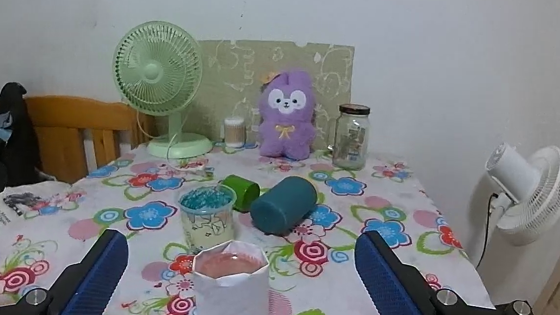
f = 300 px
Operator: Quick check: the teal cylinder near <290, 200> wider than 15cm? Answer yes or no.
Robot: no
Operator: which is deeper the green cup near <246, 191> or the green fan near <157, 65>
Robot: I'd go with the green fan.
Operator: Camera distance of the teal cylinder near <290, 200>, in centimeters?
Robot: Estimated at 42cm.
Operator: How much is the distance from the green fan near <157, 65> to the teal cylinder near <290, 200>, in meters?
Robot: Around 0.41m, point to point.
